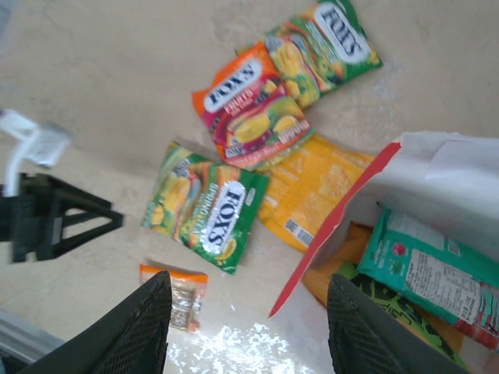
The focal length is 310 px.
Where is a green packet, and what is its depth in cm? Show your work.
Location: (203, 204)
Opposite edges: (188, 246), (219, 163)
Size in pixels = √((219 - 188)² + (246 - 163)²) = 89 px
Real size ≈ 12.0 cm
Depth = focal length · real size / size in pixels = 310 · 12.0 / 89 = 41.8 cm
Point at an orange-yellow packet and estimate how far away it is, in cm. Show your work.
Location: (257, 125)
Opposite edges: (211, 135), (285, 92)
Size in pixels = √((285 - 211)² + (135 - 92)²) = 86 px
Real size ≈ 12.0 cm
Depth = focal length · real size / size in pixels = 310 · 12.0 / 86 = 43.3 cm
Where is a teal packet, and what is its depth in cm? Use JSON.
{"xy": [447, 278], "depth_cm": 27.6}
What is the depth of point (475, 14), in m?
0.39
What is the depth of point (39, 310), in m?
0.49
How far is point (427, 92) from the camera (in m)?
0.39
